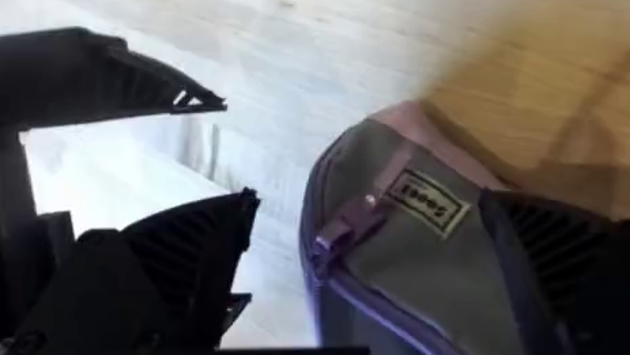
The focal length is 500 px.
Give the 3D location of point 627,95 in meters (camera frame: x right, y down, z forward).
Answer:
(0.142, -0.037, 0.214)

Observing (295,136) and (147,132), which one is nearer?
(295,136)

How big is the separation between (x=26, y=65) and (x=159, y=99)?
0.06 m

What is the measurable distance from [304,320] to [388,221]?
0.17 metres

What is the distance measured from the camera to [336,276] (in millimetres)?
213

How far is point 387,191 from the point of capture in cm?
22.6

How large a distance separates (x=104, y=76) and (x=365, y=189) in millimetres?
128

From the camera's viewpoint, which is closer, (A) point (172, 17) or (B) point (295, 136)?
(B) point (295, 136)

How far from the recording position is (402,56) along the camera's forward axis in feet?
0.93

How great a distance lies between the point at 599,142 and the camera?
223 mm

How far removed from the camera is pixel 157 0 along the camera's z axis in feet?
1.36

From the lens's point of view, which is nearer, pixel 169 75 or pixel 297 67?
pixel 169 75

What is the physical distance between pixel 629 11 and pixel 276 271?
10.77 inches

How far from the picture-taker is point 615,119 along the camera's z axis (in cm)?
21.8

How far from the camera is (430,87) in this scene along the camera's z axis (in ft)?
0.90

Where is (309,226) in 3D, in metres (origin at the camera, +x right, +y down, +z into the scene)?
(-0.002, 0.022, 0.224)

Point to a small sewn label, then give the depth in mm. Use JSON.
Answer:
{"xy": [422, 197], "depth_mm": 222}

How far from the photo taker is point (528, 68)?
0.24 m
